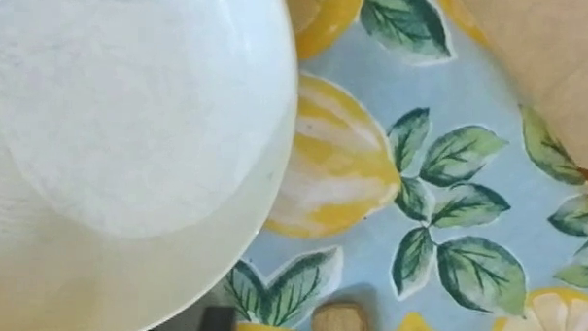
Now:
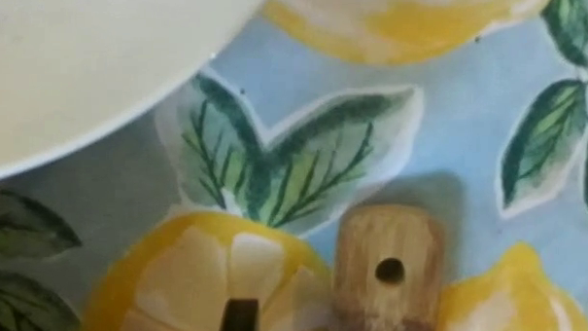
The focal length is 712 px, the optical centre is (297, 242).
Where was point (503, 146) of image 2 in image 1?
[390, 265]
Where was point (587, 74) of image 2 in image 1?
[427, 223]
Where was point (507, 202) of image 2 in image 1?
[400, 292]
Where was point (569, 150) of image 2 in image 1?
[427, 260]
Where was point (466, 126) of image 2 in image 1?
[369, 258]
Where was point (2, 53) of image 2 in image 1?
[135, 271]
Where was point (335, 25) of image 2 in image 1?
[292, 222]
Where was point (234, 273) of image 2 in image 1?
out of view
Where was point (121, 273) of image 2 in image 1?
out of view
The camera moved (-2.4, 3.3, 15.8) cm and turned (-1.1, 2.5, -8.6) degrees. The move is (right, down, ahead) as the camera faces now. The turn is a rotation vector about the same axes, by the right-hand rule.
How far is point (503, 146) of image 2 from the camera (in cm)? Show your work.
Same point in image 1: (390, 265)
Lens distortion: small
Corrected for the turn = (390, 265) rotated by (1.1, -2.5, 8.6) degrees = (355, 263)
Disparity in x = 355 − 503 = -148 px
Pixels from centre = 355 − 297 = 58 px
Depth = (focal length × move right − pixels from centre × move ahead) / disparity = (712 × (-2.4) − 58 × 15.8) / (-148) = (-1708.8 − 916.4) / (-148) = -2625.2 / (-148) = 17.7 cm
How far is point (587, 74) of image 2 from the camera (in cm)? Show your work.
Same point in image 1: (427, 223)
Lens distortion: small
Corrected for the turn = (427, 223) rotated by (1.1, -2.5, 8.6) degrees = (398, 227)
Disparity in x = 398 − 587 = -189 px
Pixels from centre = 398 − 297 = 101 px
Depth = (focal length × move right − pixels from centre × move ahead) / disparity = (712 × (-2.4) − 101 × 15.8) / (-189) = (-1708.8 − 1595.8) / (-189) = -3304.6 / (-189) = 17.5 cm
